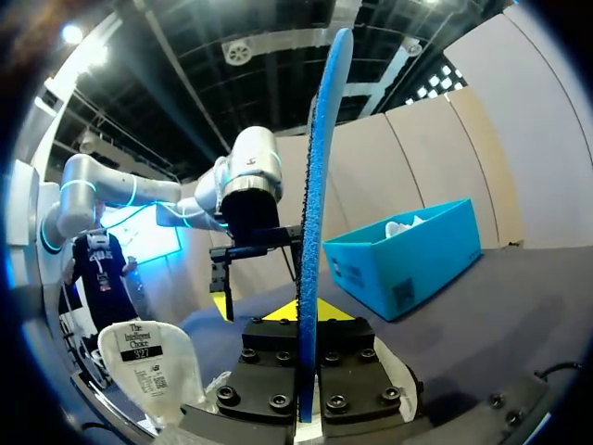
So how far is the spot at pixel x=330, y=205 from the spot at pixel x=310, y=87 (centimeters)?
386 cm

which of the spot at pixel x=330, y=205 and the spot at pixel x=309, y=343 does the camera see from farther away
The spot at pixel x=330, y=205

Give the depth of the spot at pixel x=310, y=87 relative to the camera. Report lengths in centimeters.
391 cm

Please compute the straight-line distance between the spot at pixel x=184, y=120 and the spot at pixel x=460, y=206. Report lengths in centimeters.
510 cm

Report the depth value at the spot at pixel x=184, y=120. Report lengths in centimeters.
337 cm

Estimate the distance between the camera and the spot at pixel x=238, y=293. Report lengths in centimeters.
175 cm

which of the spot at pixel x=460, y=206 and the spot at pixel x=170, y=250 does the camera see from farther away
The spot at pixel x=170, y=250

